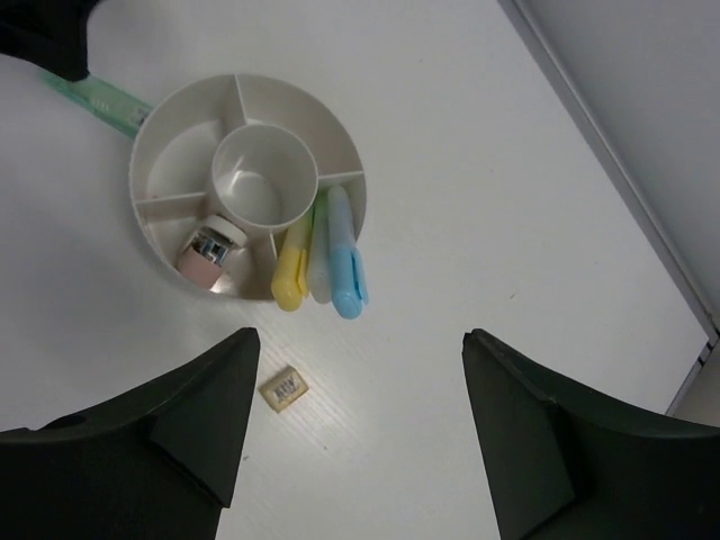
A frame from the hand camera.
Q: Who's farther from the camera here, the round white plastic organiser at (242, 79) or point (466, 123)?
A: Point (466, 123).
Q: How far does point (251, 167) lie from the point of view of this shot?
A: Around 283 mm.
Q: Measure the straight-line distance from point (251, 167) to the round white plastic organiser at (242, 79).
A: Around 56 mm.
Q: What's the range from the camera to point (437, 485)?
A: Around 415 mm.
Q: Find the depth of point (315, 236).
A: Around 284 mm.
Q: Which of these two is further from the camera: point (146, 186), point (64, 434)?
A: Point (146, 186).
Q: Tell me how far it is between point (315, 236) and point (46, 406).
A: Around 221 mm.
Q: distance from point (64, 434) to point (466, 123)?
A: Around 460 mm.
